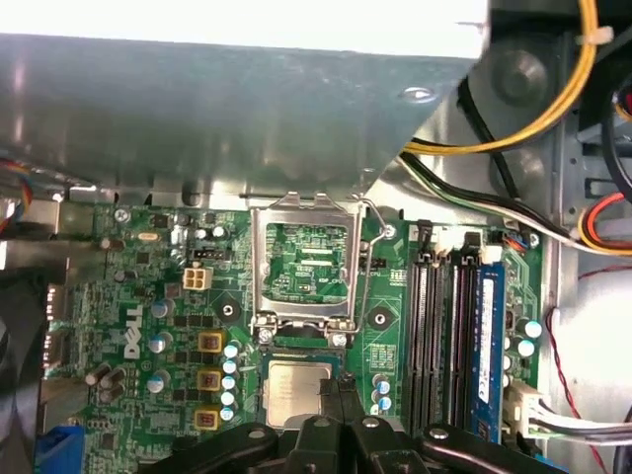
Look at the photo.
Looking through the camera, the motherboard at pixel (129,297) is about 194 millimeters away.
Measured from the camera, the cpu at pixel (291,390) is 187 millimeters away.
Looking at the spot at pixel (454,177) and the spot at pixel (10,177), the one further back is the spot at pixel (454,177).
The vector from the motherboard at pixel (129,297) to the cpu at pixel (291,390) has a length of 93 millimeters.
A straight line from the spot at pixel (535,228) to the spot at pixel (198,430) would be 194 millimeters long.
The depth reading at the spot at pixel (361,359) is 194 millimeters.
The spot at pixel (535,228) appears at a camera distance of 193 millimeters.
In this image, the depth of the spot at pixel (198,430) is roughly 190 millimeters.
